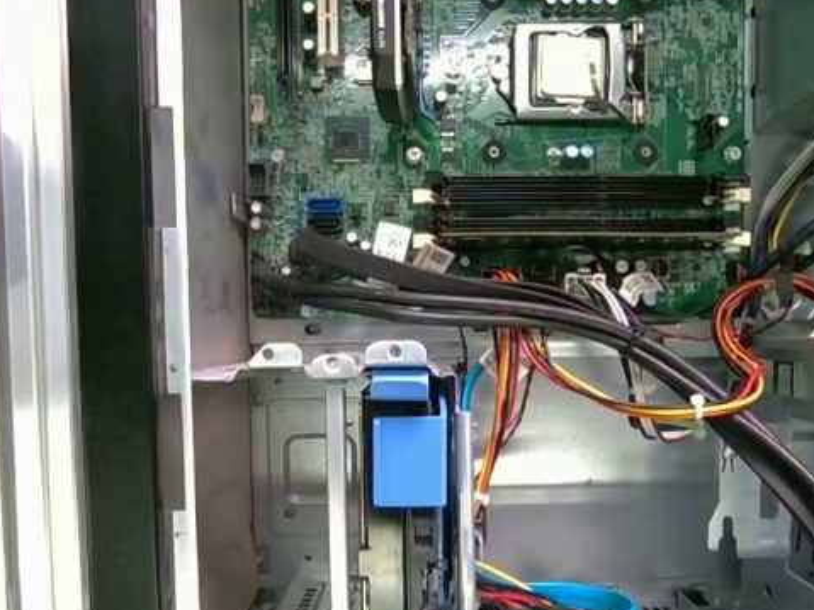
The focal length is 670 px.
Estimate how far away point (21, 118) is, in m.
0.338
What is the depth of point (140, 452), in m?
0.174
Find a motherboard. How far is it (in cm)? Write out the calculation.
Pixel: (476, 116)
Edges: (248, 135), (745, 135)
Apparent span = 745 - 248 = 497 px
Real span ≈ 24.4 cm
Depth = focal length × real span / apparent span = 670 × 24.4 / 497 = 32.9 cm
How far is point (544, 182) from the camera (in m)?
0.321
